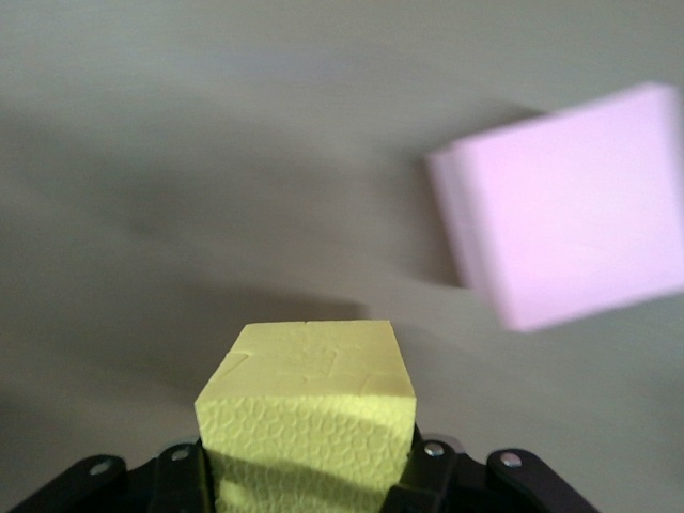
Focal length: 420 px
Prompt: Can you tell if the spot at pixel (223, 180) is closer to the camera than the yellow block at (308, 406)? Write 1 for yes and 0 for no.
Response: 0

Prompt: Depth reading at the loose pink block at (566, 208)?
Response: 124 mm

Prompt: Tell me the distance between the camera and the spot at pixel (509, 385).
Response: 199 mm

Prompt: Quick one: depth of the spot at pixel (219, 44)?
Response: 175 mm

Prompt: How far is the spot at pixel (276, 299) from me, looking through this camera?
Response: 196 mm

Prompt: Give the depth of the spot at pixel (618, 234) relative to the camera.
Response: 125 mm

